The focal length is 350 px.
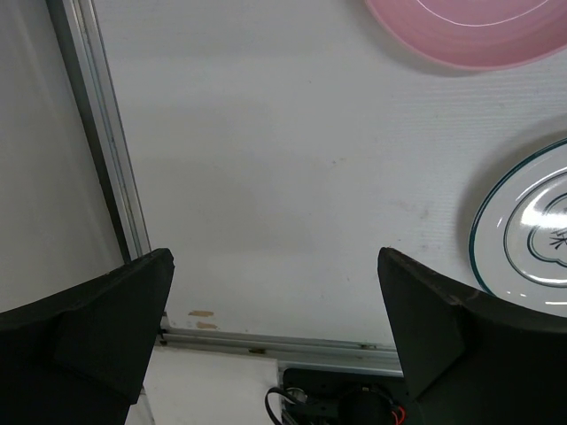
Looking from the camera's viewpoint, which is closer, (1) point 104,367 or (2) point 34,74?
(1) point 104,367

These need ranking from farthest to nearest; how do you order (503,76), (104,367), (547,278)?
(547,278), (503,76), (104,367)

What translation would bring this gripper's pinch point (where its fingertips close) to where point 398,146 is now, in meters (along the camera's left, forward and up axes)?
(-0.101, 0.144, 0.077)

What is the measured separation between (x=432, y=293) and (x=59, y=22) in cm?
40.1

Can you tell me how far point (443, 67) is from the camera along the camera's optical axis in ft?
0.866

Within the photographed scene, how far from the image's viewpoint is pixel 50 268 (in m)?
0.346

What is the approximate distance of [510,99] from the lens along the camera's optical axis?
266mm

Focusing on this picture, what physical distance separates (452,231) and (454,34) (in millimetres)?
164

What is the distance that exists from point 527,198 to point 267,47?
0.253 m

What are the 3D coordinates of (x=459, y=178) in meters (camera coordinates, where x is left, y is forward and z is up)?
(-0.149, 0.297, 0.034)

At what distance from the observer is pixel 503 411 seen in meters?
0.068

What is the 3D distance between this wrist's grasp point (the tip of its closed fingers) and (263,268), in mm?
222

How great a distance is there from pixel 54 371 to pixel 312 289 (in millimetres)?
306

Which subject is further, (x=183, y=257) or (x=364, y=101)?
(x=183, y=257)

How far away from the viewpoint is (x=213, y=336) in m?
0.424

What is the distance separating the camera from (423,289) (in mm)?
101

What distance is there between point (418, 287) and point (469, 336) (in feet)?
0.094

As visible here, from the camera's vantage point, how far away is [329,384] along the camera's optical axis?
0.423 metres

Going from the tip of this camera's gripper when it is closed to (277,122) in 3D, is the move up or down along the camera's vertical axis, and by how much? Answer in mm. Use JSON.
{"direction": "up", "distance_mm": 99}

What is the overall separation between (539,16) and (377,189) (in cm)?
16.4

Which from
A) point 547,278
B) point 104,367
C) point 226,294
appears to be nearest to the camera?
point 104,367

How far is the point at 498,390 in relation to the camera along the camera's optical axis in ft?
0.217

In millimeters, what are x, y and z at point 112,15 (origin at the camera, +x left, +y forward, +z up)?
(144, 285, 168)

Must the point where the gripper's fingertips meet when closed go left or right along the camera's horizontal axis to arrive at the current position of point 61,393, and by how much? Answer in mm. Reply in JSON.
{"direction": "left", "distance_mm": 46}

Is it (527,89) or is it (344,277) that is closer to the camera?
(527,89)

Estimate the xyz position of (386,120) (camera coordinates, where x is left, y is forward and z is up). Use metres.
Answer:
(-0.083, 0.287, 0.080)

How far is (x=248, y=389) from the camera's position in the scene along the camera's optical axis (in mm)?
444
